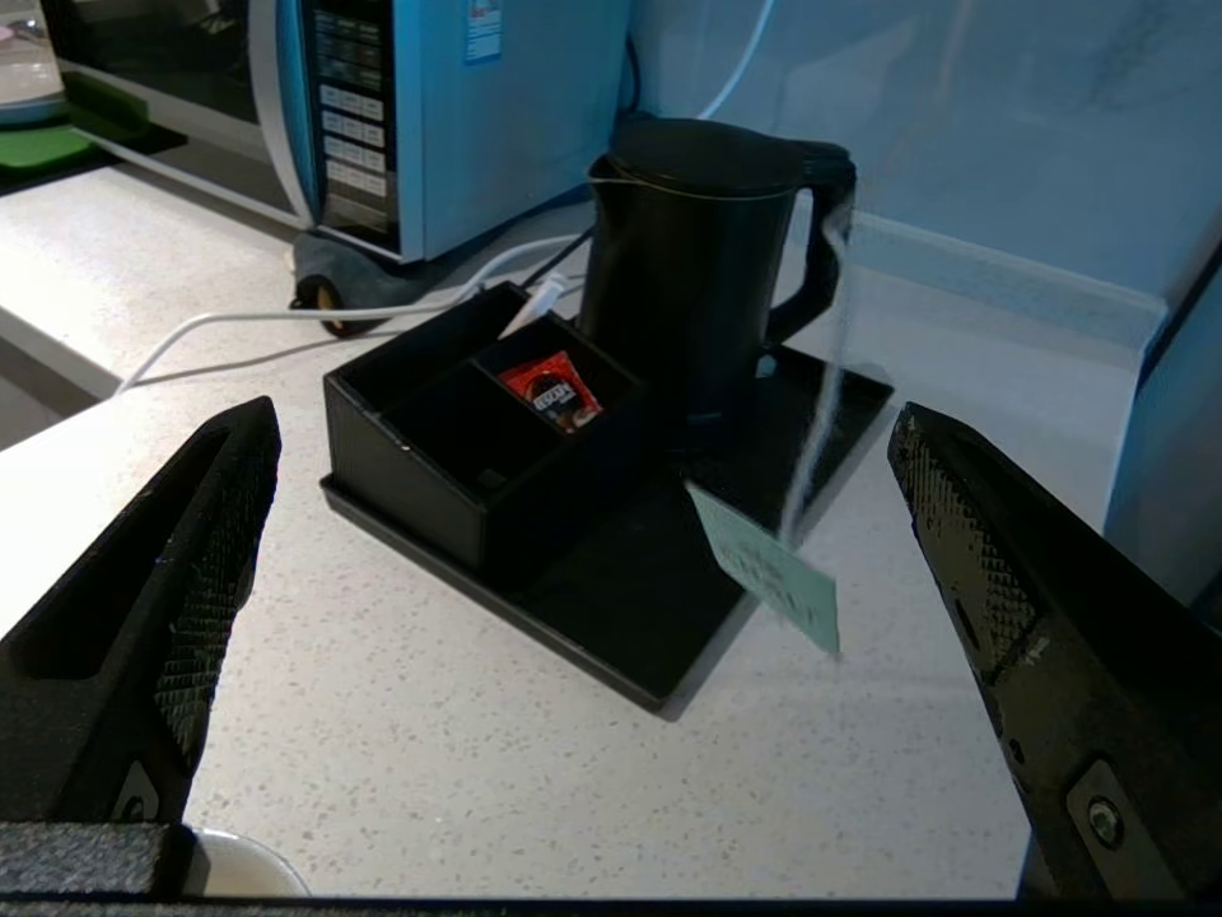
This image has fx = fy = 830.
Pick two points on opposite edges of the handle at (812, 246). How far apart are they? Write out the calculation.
Physical size ≈ 13.0 cm
Edge pixels: (800, 328), (828, 142)
Size in the image = √((828 − 800)² + (328 − 142)²) = 188 px
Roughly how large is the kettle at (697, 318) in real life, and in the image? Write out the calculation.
Physical size ≈ 20.1 cm
Edge pixels: (675, 445), (732, 124)
Size in the image = √((732 − 675)² + (445 − 124)²) = 326 px
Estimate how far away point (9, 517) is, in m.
0.49
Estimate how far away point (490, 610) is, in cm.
45.6
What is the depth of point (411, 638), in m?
0.44
